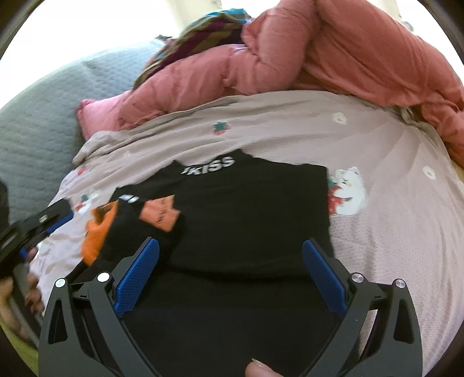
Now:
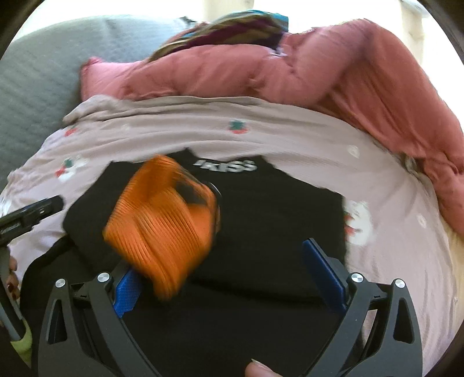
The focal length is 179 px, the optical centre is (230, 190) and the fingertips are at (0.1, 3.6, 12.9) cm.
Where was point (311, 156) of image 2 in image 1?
[291, 135]
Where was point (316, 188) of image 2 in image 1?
[296, 165]
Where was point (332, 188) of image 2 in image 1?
[314, 161]
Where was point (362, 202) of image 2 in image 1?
[351, 168]
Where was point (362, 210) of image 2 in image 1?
[352, 176]
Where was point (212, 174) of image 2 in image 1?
[196, 177]
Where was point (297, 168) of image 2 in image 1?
[277, 151]
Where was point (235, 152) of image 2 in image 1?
[217, 152]
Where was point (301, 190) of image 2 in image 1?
[280, 171]
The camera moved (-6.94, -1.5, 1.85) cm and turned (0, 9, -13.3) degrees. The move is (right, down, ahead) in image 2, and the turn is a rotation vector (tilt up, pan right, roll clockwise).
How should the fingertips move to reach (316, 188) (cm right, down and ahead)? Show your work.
Match in image 1: (296, 165)
Lens distortion: too large to triangulate
Estimated depth: about 25.7 cm
Right of the camera: about 13.6 cm
Down from the camera: about -0.4 cm
Offset = (right, down, depth) - fingertips = (13.6, -0.4, 25.7) - (0.1, 3.6, 12.9) = (13.5, -4.0, 12.8) cm
Between the fingers? no
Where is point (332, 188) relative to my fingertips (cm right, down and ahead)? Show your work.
Match in image 1: (314, 161)
Lens distortion: too large to triangulate
Estimated depth: about 26.4 cm
Right of the camera: about 17.2 cm
Down from the camera: about -0.4 cm
Offset = (right, down, depth) - fingertips = (17.2, -0.4, 26.4) - (0.1, 3.6, 12.9) = (17.1, -4.0, 13.5) cm
Between the fingers? no
